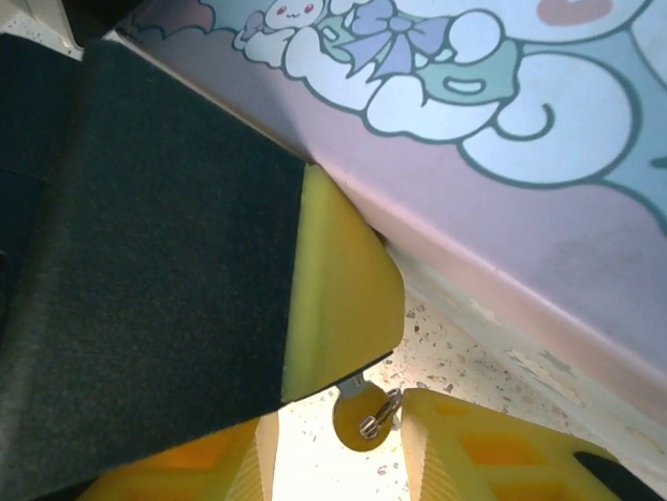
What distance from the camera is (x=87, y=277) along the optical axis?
0.159 feet

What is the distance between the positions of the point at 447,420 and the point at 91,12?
11.2cm

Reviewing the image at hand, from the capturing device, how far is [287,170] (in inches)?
2.51

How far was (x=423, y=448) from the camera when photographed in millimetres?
72

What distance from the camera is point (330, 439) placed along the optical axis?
16.2cm

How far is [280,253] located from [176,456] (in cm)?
3.6

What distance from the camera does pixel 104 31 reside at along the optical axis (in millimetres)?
100

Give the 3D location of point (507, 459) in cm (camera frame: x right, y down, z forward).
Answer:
(3.0, 3.6, 7.1)

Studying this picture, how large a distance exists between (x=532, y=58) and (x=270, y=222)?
4.3cm

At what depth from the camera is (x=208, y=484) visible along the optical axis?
0.057 meters

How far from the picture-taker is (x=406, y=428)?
87 mm

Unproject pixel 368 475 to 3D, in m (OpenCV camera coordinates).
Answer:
(0.013, 0.084, 0.155)

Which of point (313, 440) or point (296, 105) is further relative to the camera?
point (313, 440)

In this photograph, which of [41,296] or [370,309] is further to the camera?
[370,309]

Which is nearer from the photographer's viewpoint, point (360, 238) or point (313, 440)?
point (360, 238)

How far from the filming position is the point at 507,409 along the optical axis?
0.147 metres

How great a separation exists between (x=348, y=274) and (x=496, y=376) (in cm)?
10.6

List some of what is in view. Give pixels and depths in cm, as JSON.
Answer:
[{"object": "key", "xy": [361, 416], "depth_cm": 8.8}]
